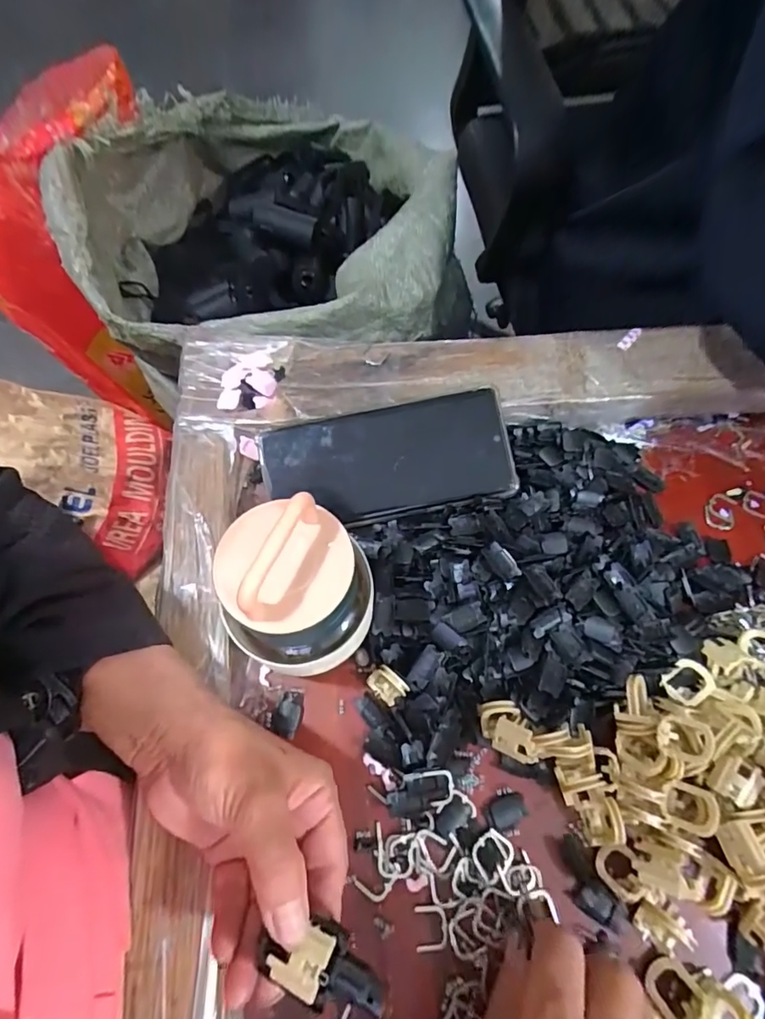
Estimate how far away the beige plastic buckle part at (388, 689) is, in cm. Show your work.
Opposite edges: (370, 673), (400, 702)
Real size across the view ≈ 2.4 cm
Apparent size = sqrt((400 - 370)^2 + (702 - 673)^2) = 42 px
Focal length ≈ 490 px
Depth = focal length * real size / apparent size = 490 * 2.4 / 42 = 28.0 cm
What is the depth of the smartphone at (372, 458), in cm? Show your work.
Opposite edges: (265, 488), (508, 438)
Real size across the view ≈ 16.6 cm
Apparent size = sqrt((508 - 265)^2 + (488 - 438)^2) = 248 px
Depth = focal length * real size / apparent size = 490 * 16.6 / 248 = 32.8 cm
